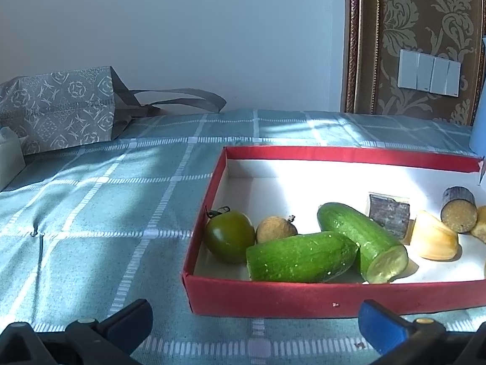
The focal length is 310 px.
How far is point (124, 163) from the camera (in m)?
0.374
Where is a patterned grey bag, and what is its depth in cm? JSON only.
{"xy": [51, 108], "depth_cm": 39.5}
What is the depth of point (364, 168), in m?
0.315
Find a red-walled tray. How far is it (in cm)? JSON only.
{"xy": [350, 296], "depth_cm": 16.3}
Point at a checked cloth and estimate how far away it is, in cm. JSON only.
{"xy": [77, 219], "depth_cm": 26.6}
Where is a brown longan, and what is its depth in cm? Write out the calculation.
Pixel: (275, 229)
Opposite edges: (255, 232), (292, 223)
Size in pixels = sqrt((292 - 255)^2 + (232 - 223)^2) = 38 px
Real size ≈ 2.6 cm
Depth = focal length * real size / size in pixels = 310 * 2.6 / 38 = 21.2 cm
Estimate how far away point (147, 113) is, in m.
0.540
